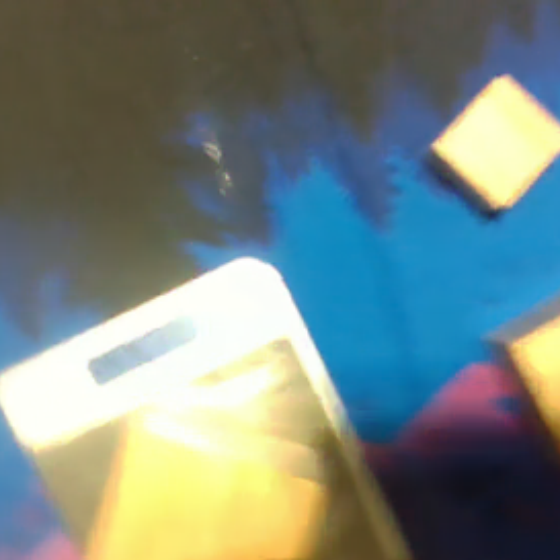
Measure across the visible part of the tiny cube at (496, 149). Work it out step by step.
Actual span ≈ 3.2 cm
Edge pixels: (459, 115), (533, 183)
Span in pixels = √((533 - 459)² + (183 - 115)²) = 100 px
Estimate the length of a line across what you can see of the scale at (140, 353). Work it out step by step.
Actual span ≈ 10.6 cm
Edge pixels: (67, 532), (341, 407)
Span in pixels = √((341 - 67)² + (532 - 407)²) = 301 px
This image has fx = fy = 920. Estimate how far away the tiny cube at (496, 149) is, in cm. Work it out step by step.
Distance = focal length · actual span / span in pixels = 920 · 3.2 / 100 = 29.4 cm
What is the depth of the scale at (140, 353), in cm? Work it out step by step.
Distance = focal length · actual span / span in pixels = 920 · 10.6 / 301 = 32.4 cm
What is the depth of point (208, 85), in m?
0.33
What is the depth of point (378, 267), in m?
0.33
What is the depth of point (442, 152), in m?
0.30
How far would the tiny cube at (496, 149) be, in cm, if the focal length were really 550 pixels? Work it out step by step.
Distance = focal length · actual span / span in pixels = 550 · 3.2 / 100 = 17.6 cm
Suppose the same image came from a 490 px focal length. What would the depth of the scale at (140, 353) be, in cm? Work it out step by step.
Distance = focal length · actual span / span in pixels = 490 · 10.6 / 301 = 17.3 cm
